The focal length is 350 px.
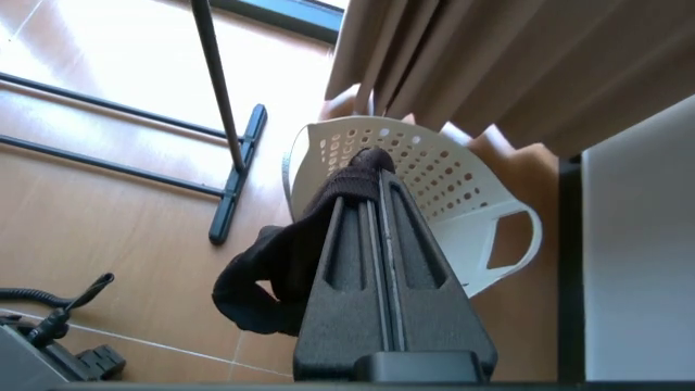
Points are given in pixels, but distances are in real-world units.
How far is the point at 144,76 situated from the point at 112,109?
0.118m

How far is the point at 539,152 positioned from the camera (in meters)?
1.221

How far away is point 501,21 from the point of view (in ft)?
2.487

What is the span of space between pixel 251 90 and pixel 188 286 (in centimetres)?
55.4

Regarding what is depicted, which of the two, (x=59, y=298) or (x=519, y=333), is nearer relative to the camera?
(x=59, y=298)

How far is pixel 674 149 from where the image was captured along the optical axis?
765mm

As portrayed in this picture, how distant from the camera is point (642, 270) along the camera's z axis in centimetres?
77.6

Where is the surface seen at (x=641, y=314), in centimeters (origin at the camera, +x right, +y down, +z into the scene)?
(64.6, 25.6, 75.8)

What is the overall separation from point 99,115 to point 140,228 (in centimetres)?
31.2

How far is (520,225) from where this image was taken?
107.8 cm

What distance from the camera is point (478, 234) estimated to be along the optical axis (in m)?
0.701

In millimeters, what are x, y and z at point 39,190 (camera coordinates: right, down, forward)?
(-681, -15, 768)

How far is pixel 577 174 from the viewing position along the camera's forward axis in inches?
41.24

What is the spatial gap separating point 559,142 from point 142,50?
1.249 m

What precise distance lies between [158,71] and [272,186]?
0.435 metres

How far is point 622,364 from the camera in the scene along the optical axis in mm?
772

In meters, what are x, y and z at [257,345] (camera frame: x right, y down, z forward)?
(-0.196, 0.331, 0.778)

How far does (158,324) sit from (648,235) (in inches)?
43.33

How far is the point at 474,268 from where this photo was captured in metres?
0.661
